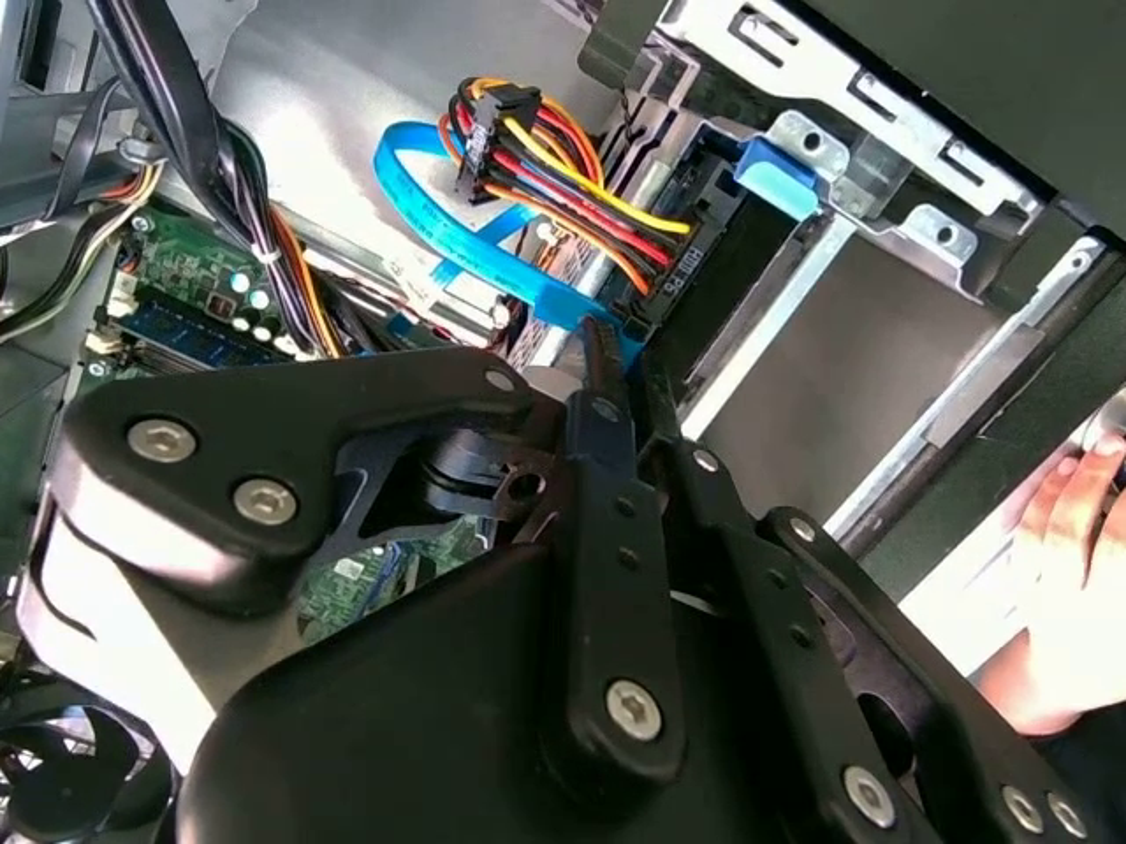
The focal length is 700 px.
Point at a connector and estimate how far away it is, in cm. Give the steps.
Pixel: (505, 101)
Opposite edges: (476, 202), (515, 85)
Size in pixels = sqrt((515 - 476)**2 + (202 - 85)**2) = 123 px
Physical size ~ 2.4 cm
Depth = focal length * physical size / size in pixels = 700 * 2.4 / 123 = 13.7 cm
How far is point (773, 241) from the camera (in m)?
0.149
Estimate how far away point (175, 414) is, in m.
0.077
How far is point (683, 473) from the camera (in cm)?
12.1
